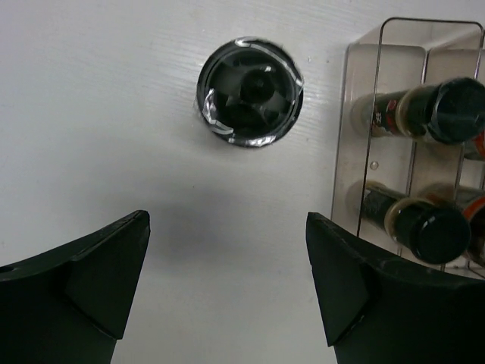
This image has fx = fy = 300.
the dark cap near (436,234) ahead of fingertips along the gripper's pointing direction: 1.5 centimeters
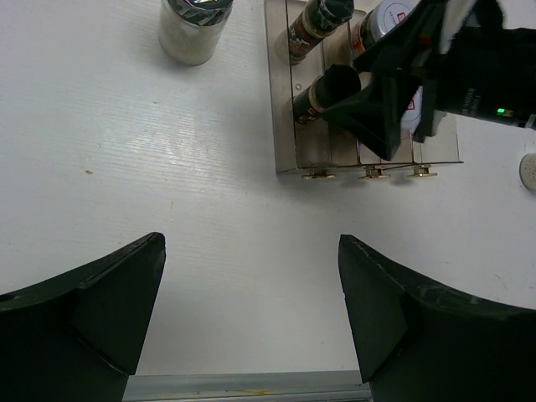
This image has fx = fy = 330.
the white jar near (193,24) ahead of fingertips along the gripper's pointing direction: 22.6 centimeters
